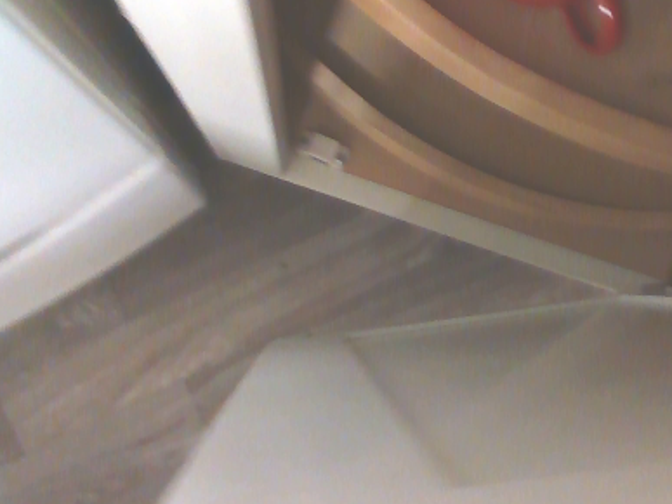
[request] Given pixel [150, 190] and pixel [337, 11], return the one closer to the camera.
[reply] Pixel [150, 190]
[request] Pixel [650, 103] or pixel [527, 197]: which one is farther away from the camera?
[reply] Pixel [527, 197]
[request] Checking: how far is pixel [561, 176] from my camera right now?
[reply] About 31.5 inches
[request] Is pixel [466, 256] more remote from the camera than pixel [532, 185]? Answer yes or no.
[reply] Yes
